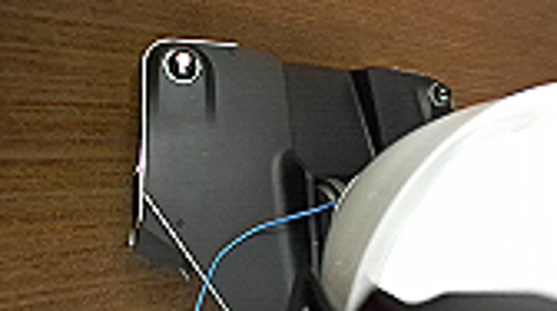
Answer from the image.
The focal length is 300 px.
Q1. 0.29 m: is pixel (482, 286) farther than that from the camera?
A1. no

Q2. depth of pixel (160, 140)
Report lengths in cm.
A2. ~42.4 cm

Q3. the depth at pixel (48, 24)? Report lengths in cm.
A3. ~55.4 cm

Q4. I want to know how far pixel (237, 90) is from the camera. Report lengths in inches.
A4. ~19.2 in

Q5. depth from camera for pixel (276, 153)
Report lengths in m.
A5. ~0.475 m

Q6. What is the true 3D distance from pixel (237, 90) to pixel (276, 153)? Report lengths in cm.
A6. ~12.2 cm

